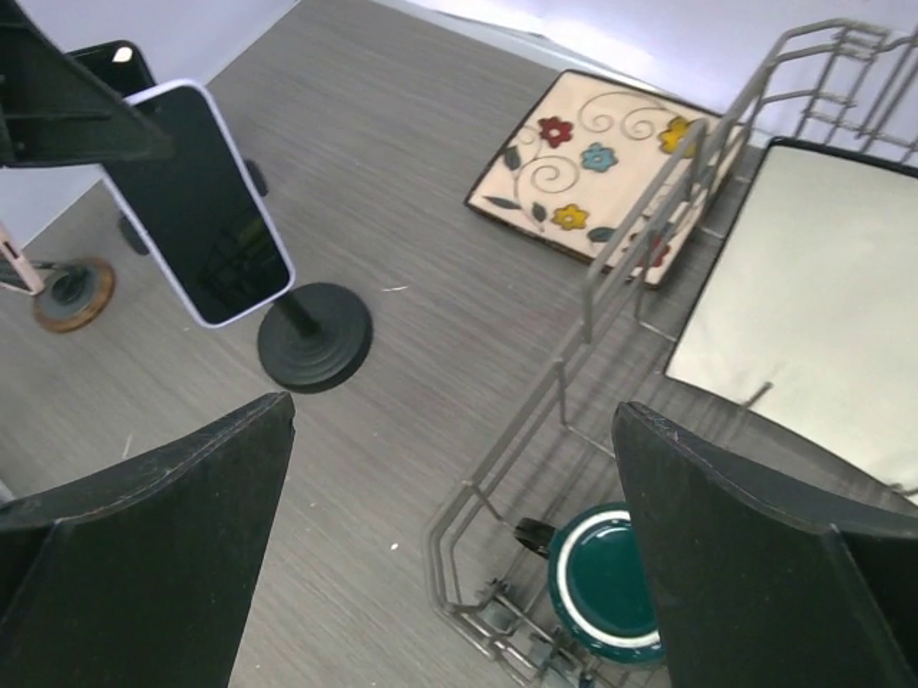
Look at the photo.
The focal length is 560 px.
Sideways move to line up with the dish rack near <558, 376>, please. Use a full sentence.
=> Compared with the fingertips, the dish rack near <558, 376> sits off to the side by 0.061 meters right.
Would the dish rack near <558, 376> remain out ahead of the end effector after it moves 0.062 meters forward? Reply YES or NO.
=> YES
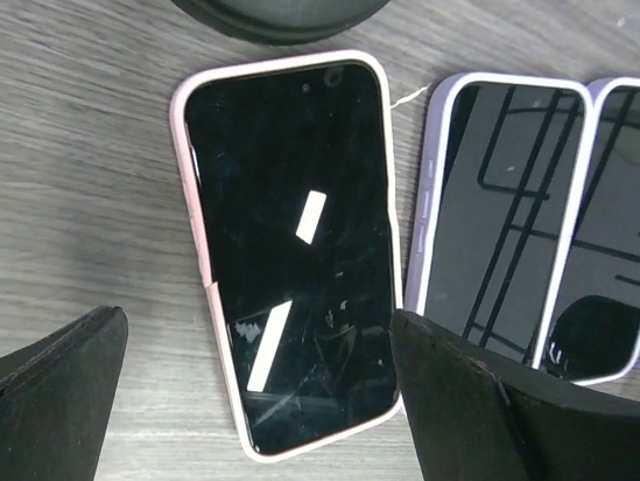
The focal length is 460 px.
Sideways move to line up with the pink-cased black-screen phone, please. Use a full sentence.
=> Compared with the fingertips, the pink-cased black-screen phone sits off to the side by 0.012 meters right.
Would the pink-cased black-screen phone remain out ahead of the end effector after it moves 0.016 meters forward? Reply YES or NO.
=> YES
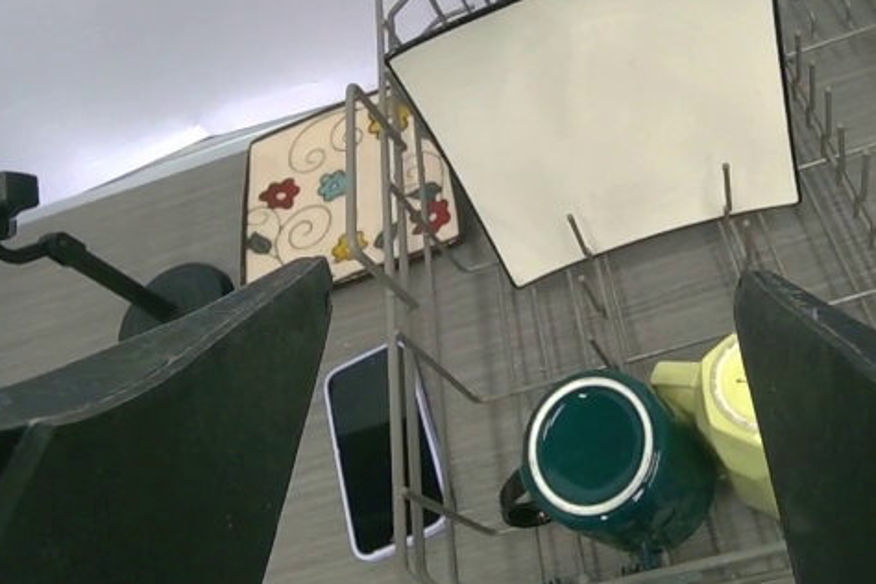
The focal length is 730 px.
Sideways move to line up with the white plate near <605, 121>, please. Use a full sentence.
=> Compared with the fingertips, the white plate near <605, 121> sits off to the side by 0.040 meters right.
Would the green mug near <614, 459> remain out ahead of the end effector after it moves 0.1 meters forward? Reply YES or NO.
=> NO
